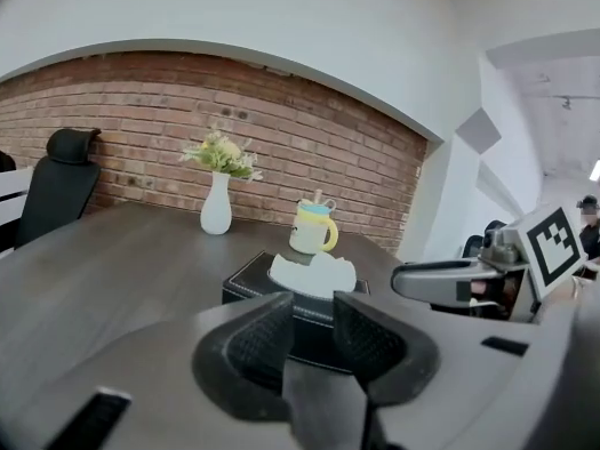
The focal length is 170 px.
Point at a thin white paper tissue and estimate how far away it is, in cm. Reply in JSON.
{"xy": [327, 275], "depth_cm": 24.5}
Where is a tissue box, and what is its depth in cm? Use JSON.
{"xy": [314, 346], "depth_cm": 18.8}
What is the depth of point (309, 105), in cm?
71.6
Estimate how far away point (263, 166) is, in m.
0.724
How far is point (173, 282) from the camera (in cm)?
27.1
